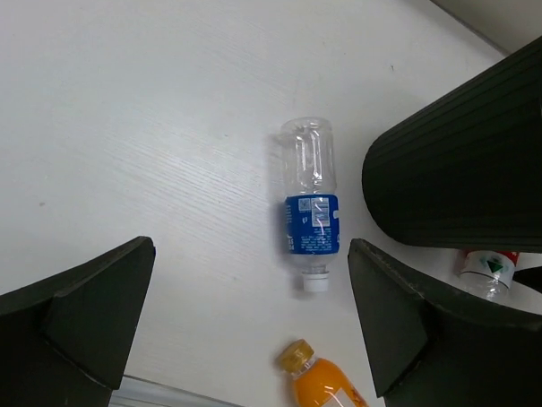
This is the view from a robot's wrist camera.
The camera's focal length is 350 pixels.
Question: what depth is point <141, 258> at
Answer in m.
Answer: Looks like 0.137 meters.

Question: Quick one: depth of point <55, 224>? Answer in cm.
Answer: 35.5 centimeters or so.

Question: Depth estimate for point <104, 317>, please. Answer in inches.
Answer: Approximately 4.1 inches.

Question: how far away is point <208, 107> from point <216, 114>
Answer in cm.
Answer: Straight line: 1.3 centimeters.

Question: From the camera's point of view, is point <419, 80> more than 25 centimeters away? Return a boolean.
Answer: true

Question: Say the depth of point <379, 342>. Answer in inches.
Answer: Its depth is about 4.4 inches.

